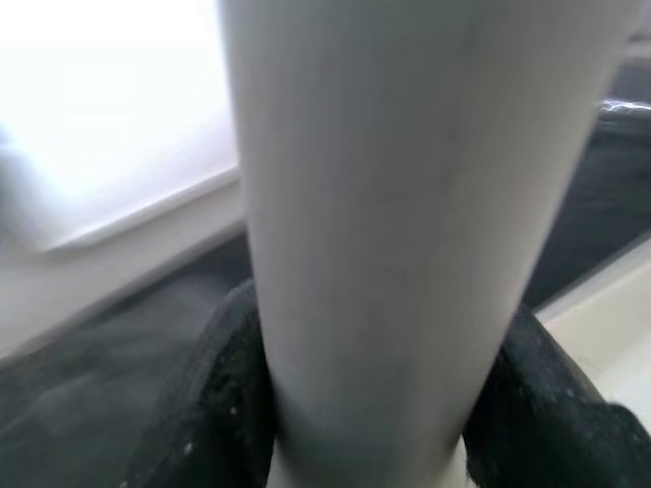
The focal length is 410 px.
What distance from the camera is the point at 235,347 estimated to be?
0.206 ft

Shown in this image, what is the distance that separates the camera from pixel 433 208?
44mm

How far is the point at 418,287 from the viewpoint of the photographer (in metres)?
0.05

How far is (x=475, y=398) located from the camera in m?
0.06

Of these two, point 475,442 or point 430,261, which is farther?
point 475,442

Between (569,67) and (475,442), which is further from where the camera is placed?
(475,442)

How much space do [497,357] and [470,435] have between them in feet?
0.06

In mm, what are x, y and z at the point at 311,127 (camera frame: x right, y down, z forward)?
(-1, -12, 43)

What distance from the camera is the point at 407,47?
3.6cm

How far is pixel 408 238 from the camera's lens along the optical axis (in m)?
0.05

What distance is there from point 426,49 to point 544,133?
0.02 metres

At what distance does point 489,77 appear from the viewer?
0.04 m

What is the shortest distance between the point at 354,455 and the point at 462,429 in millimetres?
19

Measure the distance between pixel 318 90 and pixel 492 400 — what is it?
0.176ft

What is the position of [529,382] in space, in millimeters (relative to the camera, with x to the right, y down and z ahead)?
(29, 20, 58)

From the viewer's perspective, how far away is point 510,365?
0.06 meters

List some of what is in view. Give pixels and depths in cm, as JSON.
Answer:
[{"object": "leg", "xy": [397, 203], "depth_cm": 4.4}]
